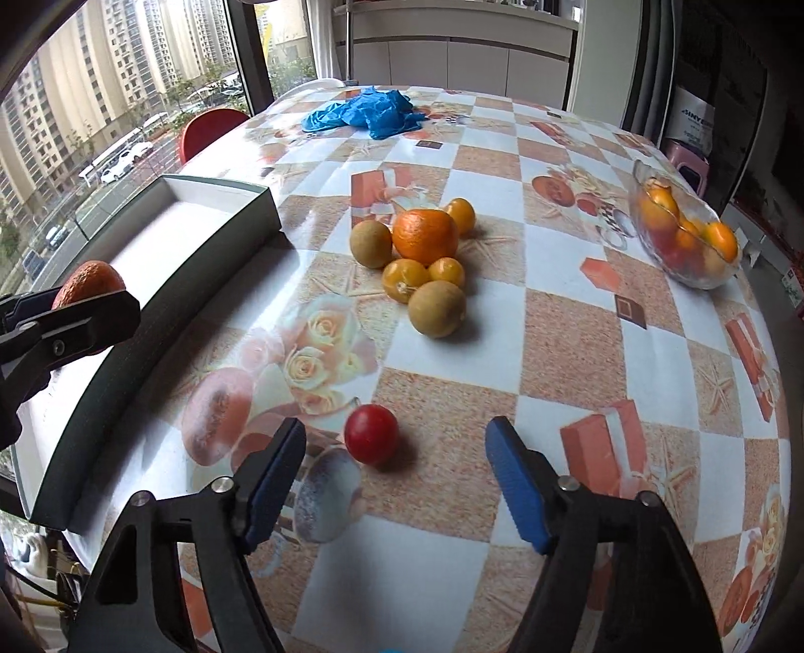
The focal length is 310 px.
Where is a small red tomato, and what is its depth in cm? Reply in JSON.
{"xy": [372, 429], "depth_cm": 11.0}
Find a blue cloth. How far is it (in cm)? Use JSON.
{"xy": [386, 114], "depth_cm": 27.9}
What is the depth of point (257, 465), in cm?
8.0
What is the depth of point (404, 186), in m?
0.22
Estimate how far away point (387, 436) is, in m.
0.11
